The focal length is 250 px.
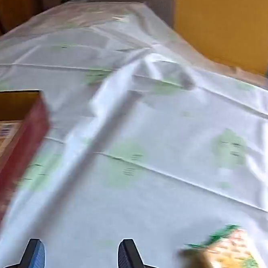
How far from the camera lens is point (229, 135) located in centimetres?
31.1

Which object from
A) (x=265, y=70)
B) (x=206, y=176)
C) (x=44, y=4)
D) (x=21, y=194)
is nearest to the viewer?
(x=21, y=194)

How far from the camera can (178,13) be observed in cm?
85.0

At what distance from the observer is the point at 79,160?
0.924ft

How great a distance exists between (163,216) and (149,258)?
0.045 meters

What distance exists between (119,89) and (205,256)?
0.262 meters

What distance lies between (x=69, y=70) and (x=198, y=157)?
10.89 inches

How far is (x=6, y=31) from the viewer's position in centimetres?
114.0

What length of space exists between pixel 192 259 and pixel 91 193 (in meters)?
0.119

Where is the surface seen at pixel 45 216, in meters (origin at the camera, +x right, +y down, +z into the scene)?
(-0.087, 0.081, 0.224)

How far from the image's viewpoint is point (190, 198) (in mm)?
243

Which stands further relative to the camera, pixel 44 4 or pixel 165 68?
pixel 44 4

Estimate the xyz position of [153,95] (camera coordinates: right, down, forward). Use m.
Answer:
(0.030, -0.056, 0.357)

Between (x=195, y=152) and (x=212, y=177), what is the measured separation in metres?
0.038

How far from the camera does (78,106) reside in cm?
34.4

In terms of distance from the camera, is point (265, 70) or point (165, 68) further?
point (265, 70)

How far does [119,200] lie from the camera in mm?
237

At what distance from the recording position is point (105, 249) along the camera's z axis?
0.200 m

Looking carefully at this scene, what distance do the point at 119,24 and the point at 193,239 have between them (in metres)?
0.539

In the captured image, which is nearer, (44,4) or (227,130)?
(227,130)

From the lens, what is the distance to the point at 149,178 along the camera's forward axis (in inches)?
10.13

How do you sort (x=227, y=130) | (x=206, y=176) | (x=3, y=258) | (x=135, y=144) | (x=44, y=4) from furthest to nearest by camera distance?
(x=44, y=4), (x=227, y=130), (x=135, y=144), (x=206, y=176), (x=3, y=258)

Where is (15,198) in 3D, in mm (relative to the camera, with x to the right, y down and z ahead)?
(-126, 67, 236)
